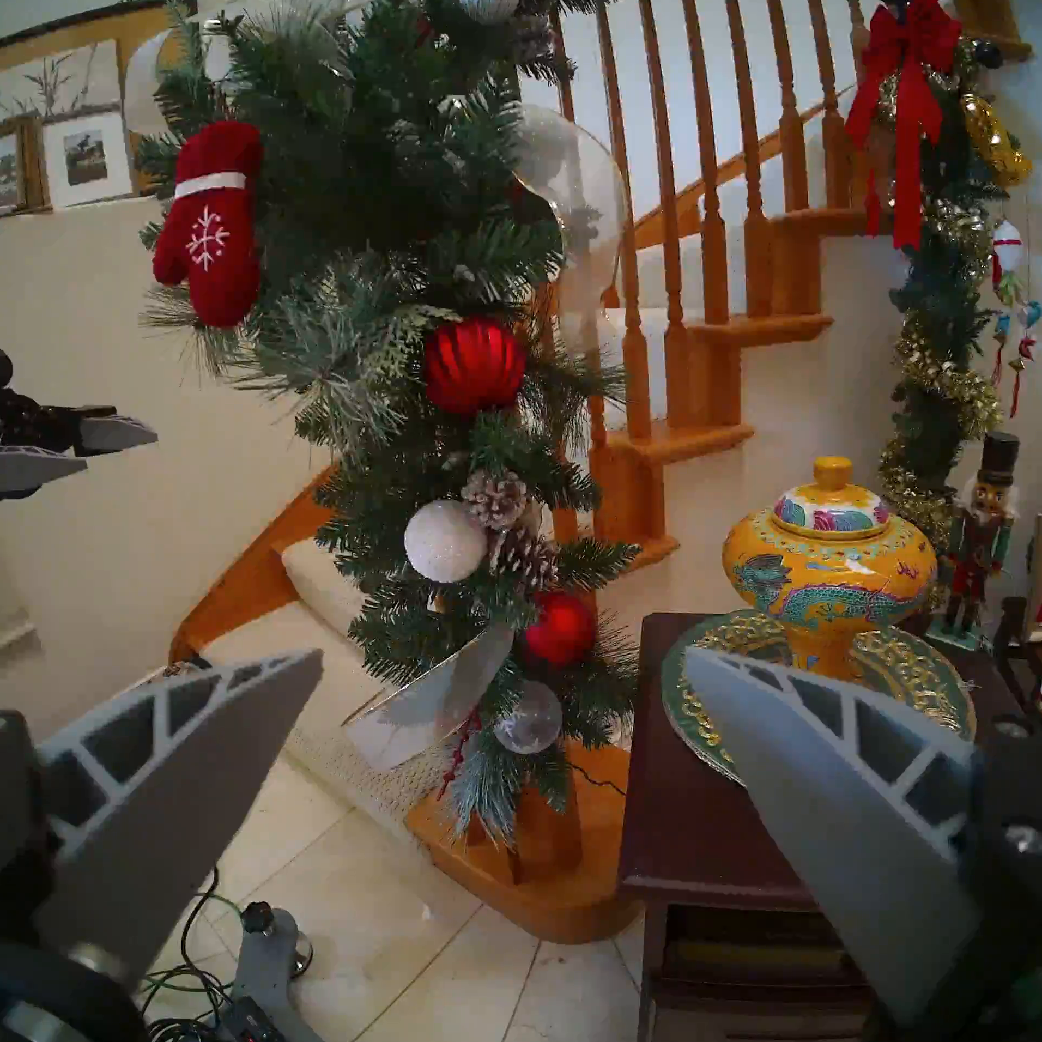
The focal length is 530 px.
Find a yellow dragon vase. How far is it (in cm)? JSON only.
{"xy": [840, 568], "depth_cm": 32.2}
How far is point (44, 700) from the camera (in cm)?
129.1
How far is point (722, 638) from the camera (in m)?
0.513
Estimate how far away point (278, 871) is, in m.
1.044
